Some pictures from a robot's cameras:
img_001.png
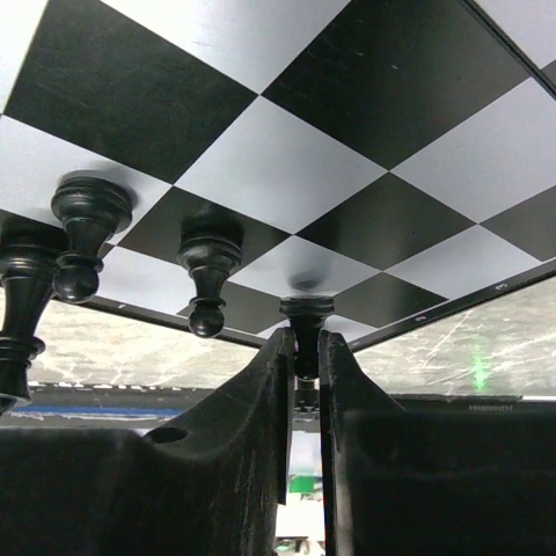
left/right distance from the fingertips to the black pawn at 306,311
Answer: 0.002 m to the left.
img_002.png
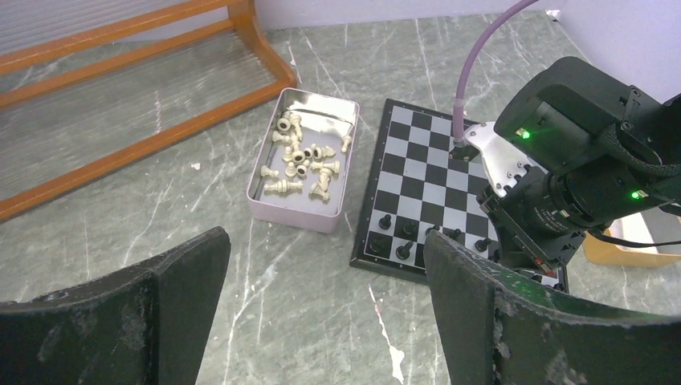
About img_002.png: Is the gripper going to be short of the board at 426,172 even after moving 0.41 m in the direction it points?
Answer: No.
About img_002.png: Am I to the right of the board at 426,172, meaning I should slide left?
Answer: No.
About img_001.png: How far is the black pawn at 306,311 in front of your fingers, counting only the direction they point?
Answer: Around 0.013 m.
